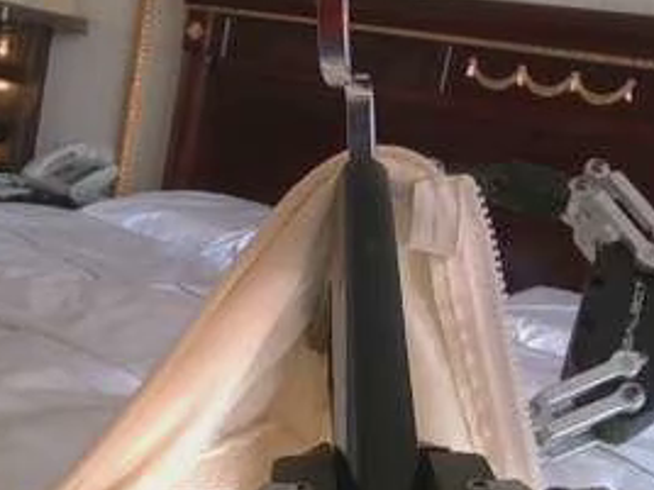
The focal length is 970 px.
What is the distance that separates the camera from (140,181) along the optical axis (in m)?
2.565

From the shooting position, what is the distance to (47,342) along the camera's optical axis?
1.074 metres

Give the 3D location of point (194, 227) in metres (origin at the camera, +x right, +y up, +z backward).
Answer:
(-0.262, 0.033, -1.894)

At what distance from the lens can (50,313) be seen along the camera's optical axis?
3.811ft

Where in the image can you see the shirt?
[198, 413]

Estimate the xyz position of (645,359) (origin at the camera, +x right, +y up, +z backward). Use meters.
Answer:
(0.122, -0.044, -0.369)

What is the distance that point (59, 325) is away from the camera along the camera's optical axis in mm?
1131

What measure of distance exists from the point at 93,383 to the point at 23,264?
1.188 feet

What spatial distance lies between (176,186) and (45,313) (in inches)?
49.00

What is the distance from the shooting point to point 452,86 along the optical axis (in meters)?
1.977

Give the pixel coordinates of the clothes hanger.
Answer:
(379, 301)

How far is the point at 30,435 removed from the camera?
2.677 feet

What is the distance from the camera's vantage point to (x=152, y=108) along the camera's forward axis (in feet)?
8.306

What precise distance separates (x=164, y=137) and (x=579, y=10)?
1.145 m

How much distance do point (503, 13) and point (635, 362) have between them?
1.634 metres

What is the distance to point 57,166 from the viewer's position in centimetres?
237.9
